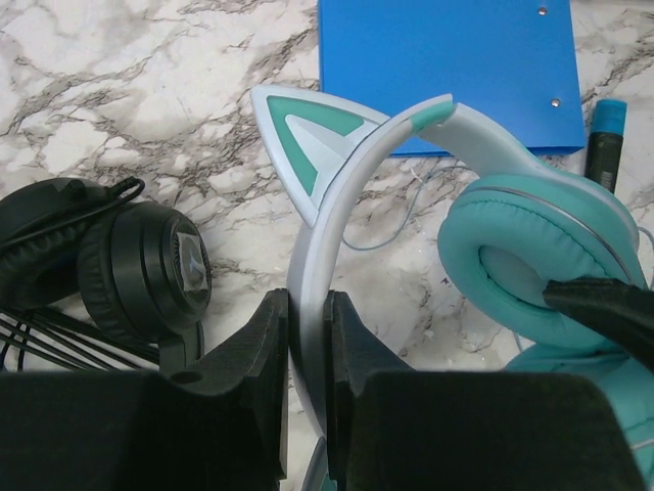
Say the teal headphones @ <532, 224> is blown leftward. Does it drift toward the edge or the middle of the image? the middle
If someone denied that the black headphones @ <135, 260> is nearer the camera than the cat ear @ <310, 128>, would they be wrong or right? right
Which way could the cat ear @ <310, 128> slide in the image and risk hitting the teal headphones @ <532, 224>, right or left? right
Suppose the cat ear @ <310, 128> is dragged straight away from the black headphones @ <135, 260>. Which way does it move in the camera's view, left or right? right
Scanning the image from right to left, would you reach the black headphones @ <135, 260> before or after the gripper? after
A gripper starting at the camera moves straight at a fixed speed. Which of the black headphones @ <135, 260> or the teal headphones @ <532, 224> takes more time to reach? the black headphones
